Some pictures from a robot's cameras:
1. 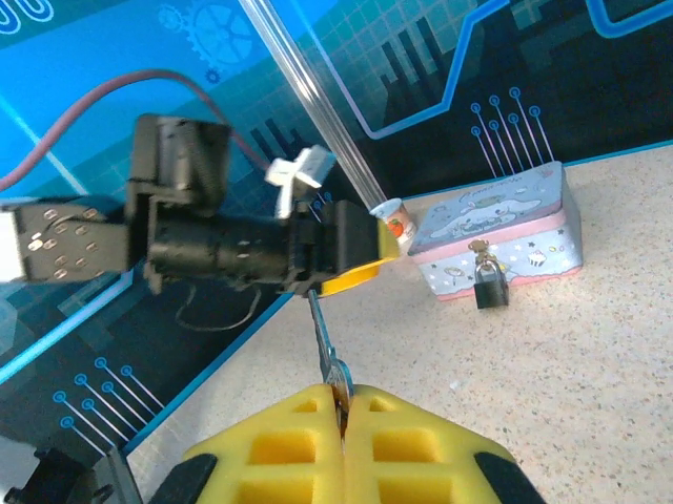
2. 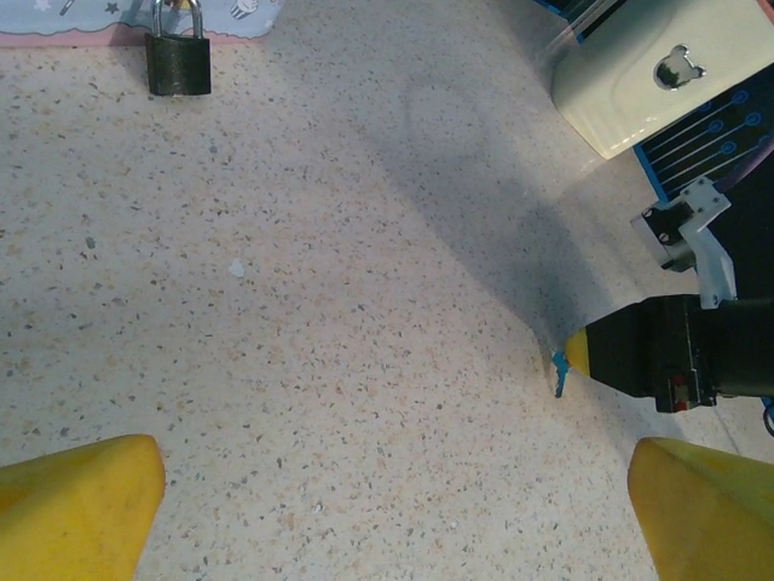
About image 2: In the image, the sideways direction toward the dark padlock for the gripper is left.
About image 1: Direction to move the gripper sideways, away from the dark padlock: left.
